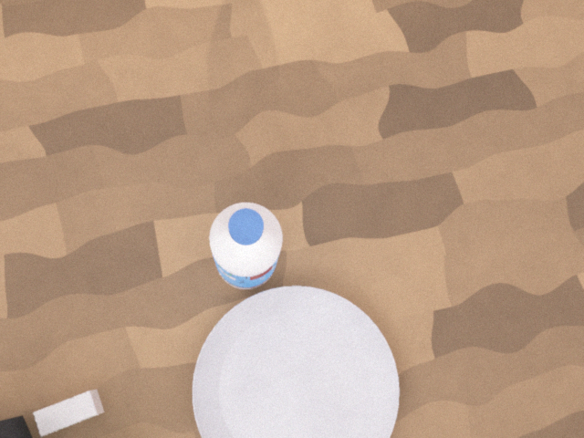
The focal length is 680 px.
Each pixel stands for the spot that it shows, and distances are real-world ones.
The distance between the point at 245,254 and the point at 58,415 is 265 mm.
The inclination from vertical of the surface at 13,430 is 0 deg.
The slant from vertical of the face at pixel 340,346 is 90 deg.
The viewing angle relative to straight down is 12 deg.
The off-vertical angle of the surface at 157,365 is 90 deg.
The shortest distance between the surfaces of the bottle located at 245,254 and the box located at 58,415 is 176 mm.
